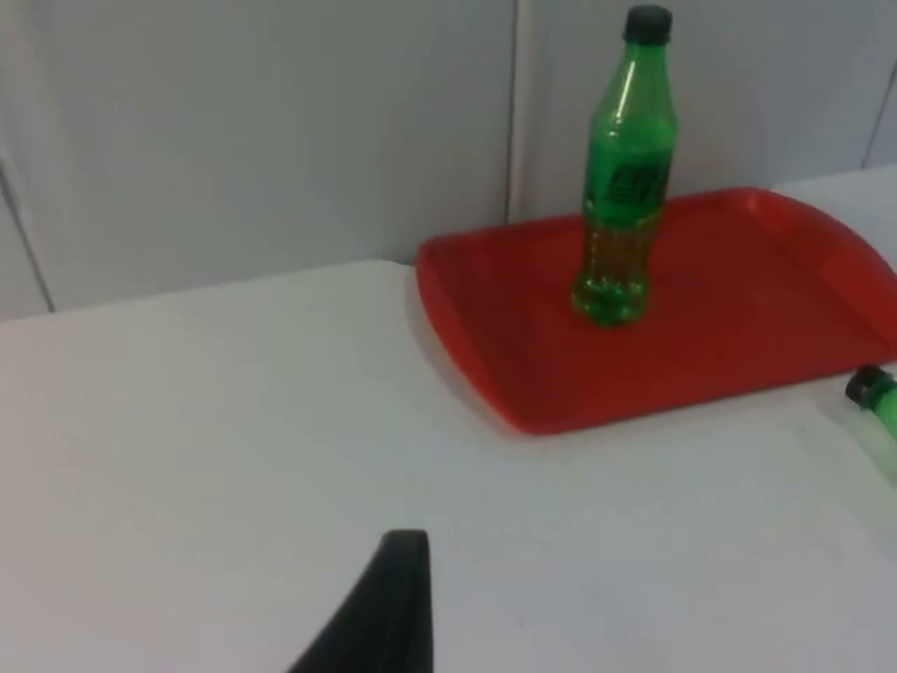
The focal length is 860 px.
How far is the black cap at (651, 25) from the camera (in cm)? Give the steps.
Physical size ≈ 2.7 cm
Edges: (627, 22), (670, 28)
Size in pixels = sqrt((670 - 627)^2 + (28 - 22)^2) = 43 px
Distance from the camera = focal length * physical size / size in pixels = 860 * 2.7 / 43 = 54.0 cm
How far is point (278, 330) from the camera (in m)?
0.693
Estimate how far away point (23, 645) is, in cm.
47.8
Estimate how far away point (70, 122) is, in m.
0.606
